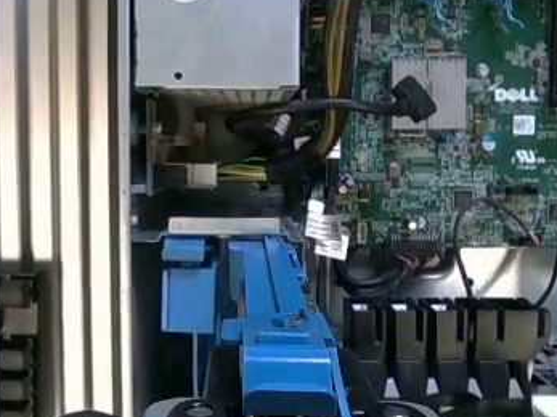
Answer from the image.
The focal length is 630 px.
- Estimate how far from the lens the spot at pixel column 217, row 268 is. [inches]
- ~10.3 in.
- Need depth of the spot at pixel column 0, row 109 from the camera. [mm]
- ~401 mm.
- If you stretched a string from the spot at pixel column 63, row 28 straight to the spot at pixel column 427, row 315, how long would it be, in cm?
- ~28.2 cm.
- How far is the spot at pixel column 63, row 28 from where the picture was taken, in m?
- ~0.395 m.
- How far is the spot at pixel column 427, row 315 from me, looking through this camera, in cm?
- ~32.8 cm.
